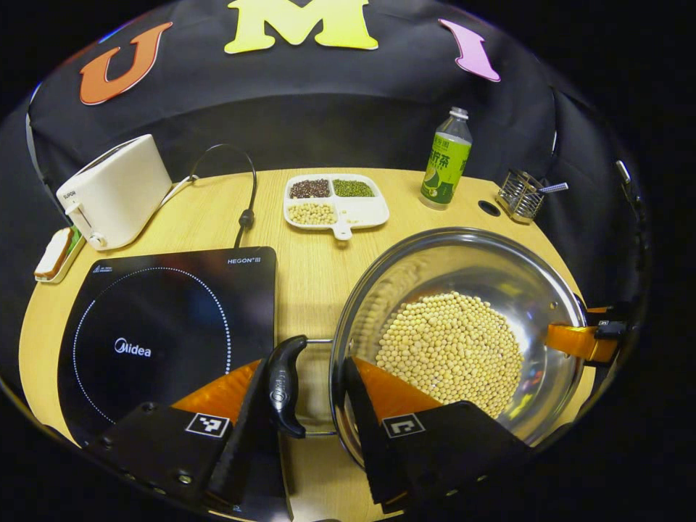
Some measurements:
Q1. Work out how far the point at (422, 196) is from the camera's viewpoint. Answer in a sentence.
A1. In this image, the depth of the point at (422, 196) is roughly 0.378 m.

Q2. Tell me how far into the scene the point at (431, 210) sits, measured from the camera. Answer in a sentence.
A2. The photo places the point at (431, 210) at a depth of 0.371 m.

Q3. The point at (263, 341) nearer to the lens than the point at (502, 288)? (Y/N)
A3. Y

